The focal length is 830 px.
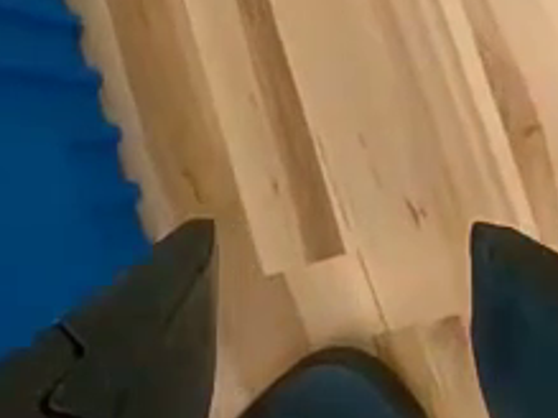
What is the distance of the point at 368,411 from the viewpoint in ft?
1.215

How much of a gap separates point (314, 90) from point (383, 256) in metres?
0.085

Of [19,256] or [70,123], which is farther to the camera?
[70,123]

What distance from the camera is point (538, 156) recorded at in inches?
14.30

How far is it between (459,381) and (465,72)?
14.0 centimetres

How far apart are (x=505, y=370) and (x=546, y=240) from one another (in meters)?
0.284

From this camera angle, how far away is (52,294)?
0.313 m

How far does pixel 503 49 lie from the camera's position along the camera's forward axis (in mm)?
364

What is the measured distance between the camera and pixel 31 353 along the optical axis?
6.9 cm

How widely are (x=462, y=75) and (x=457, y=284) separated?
0.311ft

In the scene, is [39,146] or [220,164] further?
[220,164]

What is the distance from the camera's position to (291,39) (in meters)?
0.397

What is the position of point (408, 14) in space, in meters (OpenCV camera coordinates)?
(0.060, -0.091, 0.376)

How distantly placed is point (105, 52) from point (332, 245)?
159 mm

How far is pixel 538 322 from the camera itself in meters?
0.085

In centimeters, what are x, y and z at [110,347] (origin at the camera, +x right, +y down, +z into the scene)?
(-1.4, 1.1, 7.1)

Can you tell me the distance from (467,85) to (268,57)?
0.098m

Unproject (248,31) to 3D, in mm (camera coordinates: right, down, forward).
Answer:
(-15, -88, 405)

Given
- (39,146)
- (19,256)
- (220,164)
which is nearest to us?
(19,256)

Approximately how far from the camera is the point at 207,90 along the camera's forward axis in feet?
1.361

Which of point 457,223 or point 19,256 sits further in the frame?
point 457,223

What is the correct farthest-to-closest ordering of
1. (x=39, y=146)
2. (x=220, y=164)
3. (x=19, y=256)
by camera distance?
(x=220, y=164)
(x=39, y=146)
(x=19, y=256)

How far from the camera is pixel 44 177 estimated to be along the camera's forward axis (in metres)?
0.348
